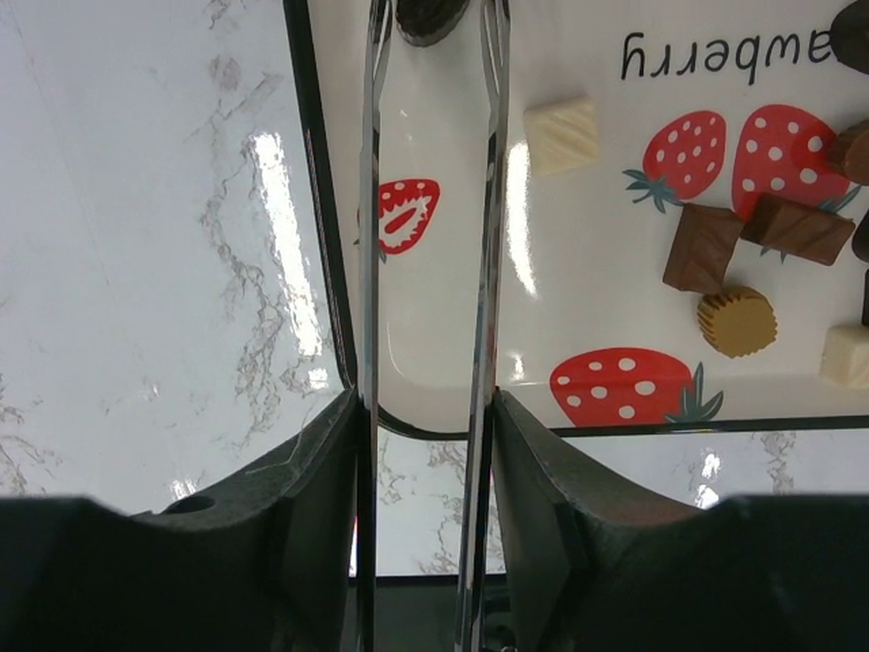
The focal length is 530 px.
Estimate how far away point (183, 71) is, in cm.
21.6
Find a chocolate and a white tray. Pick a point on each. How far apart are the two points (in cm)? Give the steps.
Chocolate: pixel (708, 234), depth ≈ 21.5 cm
White tray: pixel (587, 250), depth ≈ 23.4 cm
Difference in the image plane ≈ 4.4 cm
Depth difference = 23.4 - 21.5 = 1.9 cm
Total distance = √(difference in the image plane² + depth difference²) = √(4.4² + 1.9²) = 4.8 cm
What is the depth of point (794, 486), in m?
0.28
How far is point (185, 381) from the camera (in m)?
0.28
